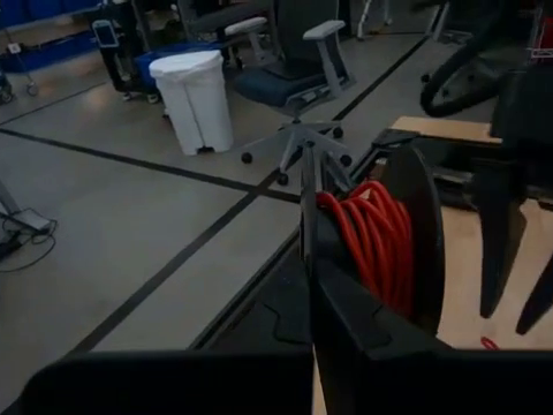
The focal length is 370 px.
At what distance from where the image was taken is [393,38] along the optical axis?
166.61 inches

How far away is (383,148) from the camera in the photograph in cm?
59.8

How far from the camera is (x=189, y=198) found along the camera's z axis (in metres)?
2.103

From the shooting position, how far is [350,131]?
2461mm

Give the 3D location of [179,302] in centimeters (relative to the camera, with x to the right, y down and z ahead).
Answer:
(-38.7, 37.9, 148.0)

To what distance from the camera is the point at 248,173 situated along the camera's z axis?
2229mm

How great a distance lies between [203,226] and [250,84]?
80.8cm

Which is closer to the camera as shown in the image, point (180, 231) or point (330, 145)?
point (180, 231)

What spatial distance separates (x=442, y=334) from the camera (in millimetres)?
334

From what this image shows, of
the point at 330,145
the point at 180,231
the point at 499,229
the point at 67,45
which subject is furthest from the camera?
the point at 67,45

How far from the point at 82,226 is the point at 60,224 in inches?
6.28

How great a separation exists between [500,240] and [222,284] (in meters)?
1.381

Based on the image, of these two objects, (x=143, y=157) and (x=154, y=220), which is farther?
(x=143, y=157)

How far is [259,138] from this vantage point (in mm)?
2599

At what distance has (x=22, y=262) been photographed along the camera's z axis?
187.9 centimetres

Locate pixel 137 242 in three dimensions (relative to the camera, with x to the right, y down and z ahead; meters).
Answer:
(-0.691, 0.175, 1.856)

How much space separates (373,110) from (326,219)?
275.7 cm

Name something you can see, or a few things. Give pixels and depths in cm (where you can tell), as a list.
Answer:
- black spool (416, 219): 12.8 cm
- wound red cord (370, 247)
